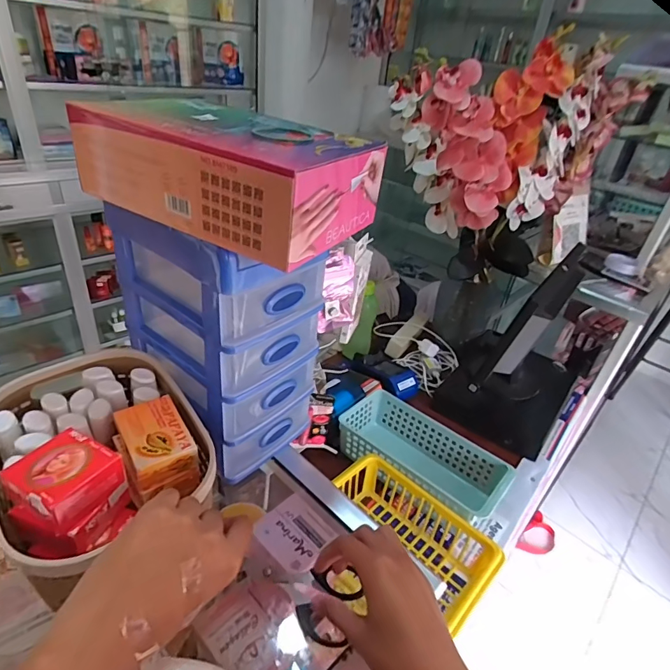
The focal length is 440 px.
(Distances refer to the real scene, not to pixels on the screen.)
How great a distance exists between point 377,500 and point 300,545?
305 millimetres

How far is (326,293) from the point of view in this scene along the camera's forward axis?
54.7cm

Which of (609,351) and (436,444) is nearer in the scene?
(436,444)

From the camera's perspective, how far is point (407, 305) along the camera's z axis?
78.56 inches

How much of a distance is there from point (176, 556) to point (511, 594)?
57.64 inches

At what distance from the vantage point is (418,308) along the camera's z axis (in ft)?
5.141

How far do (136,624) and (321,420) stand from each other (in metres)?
0.451

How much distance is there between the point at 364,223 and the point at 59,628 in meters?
0.335

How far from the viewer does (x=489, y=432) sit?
89.0 cm

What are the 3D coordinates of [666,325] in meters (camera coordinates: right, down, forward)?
(1.579, -0.047, 2.079)

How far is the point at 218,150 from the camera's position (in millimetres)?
280

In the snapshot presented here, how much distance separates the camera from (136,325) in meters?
0.462

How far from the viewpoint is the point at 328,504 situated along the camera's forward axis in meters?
0.459

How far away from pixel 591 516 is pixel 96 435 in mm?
1802

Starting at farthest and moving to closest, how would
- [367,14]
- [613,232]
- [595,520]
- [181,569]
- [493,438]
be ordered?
[367,14] > [595,520] > [613,232] > [493,438] > [181,569]

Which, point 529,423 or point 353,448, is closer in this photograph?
point 353,448

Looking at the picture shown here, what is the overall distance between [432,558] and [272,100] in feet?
6.459

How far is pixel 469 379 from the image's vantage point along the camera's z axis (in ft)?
2.982

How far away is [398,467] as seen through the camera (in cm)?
73.4

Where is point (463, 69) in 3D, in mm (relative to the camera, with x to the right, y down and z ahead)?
(227, -470, 773)

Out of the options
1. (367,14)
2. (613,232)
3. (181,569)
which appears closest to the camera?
(181,569)

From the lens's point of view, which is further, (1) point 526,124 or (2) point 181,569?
(1) point 526,124

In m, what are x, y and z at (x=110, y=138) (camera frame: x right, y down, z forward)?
(-0.164, -0.143, 0.319)
